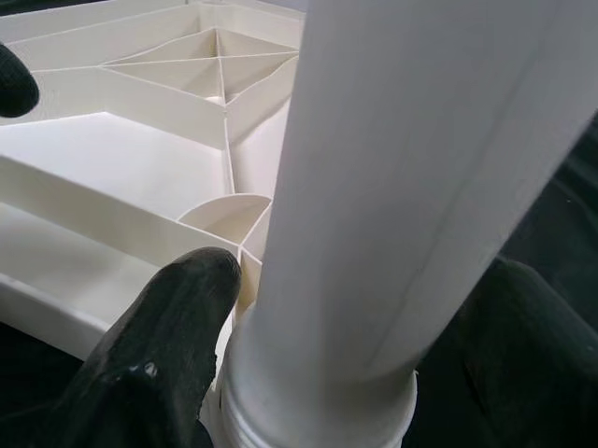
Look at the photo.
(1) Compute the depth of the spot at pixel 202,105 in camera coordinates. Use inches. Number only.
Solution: 10.3
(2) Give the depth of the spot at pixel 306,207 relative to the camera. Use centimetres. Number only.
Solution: 5.6
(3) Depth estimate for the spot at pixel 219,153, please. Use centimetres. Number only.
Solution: 25.0
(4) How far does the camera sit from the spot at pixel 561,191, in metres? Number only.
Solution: 0.264
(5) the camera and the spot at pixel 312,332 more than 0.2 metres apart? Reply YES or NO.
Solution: NO.
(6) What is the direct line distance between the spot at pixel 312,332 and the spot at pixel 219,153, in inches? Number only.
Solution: 8.0
